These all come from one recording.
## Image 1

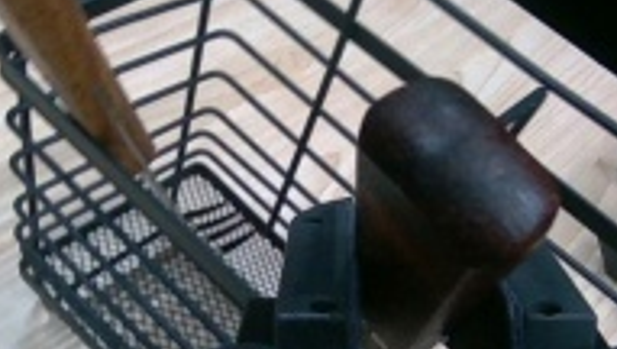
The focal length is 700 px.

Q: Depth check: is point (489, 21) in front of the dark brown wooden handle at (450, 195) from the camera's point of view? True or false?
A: False
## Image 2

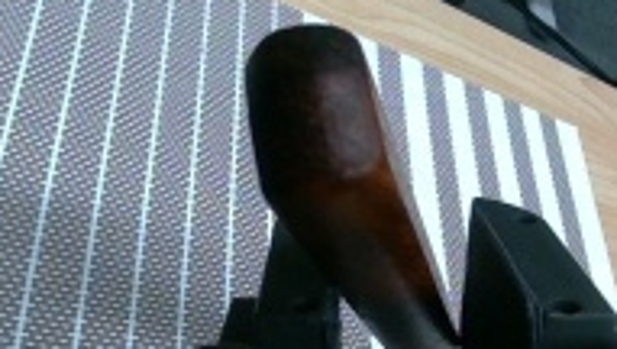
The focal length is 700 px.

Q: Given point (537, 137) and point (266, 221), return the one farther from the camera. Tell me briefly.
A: I'd go with point (537, 137).
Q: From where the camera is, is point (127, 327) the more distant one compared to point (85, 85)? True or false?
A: False
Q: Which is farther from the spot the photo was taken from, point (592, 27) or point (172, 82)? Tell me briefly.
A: Point (592, 27) lies farther out.
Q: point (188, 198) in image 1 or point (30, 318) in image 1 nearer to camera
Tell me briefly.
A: I'd say point (30, 318) in image 1.
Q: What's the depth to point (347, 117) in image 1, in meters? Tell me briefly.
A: It's about 0.366m away.
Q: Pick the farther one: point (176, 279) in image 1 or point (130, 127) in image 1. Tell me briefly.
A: Point (176, 279) in image 1 is the more distant one.
